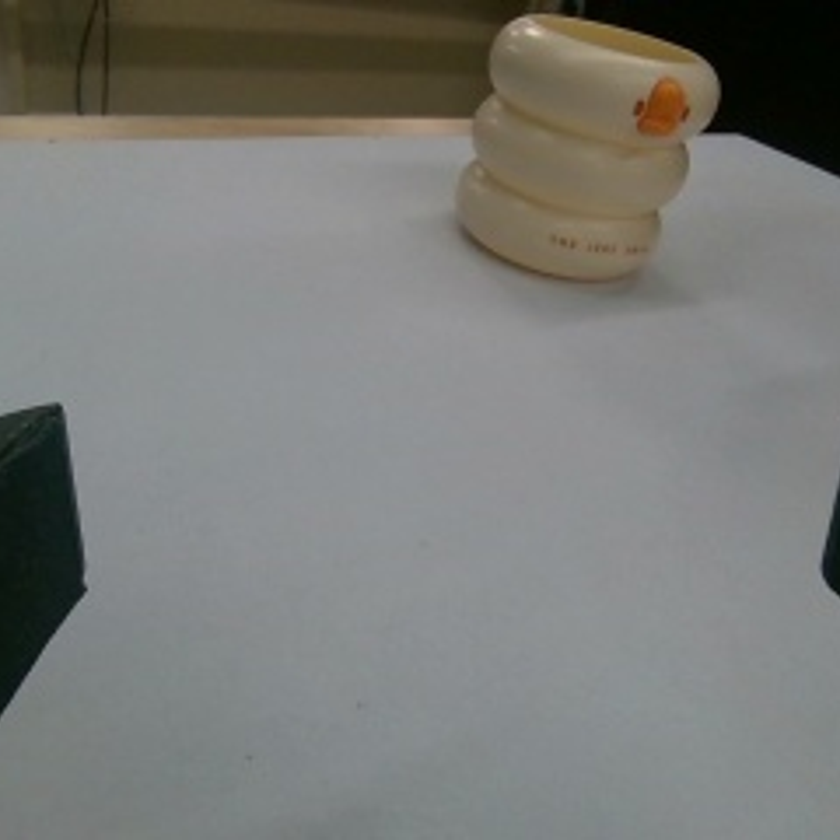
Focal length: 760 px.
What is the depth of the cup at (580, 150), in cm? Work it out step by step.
True size ~ 9.7 cm
Edge pixels: (472, 124), (683, 176)
Size in pixels = sqrt((683 - 472)**2 + (176 - 124)**2) = 217 px
Depth = focal length * true size / size in pixels = 760 * 9.7 / 217 = 34.0 cm
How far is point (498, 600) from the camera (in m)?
0.191
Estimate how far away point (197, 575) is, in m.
0.180
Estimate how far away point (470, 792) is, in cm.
15.0
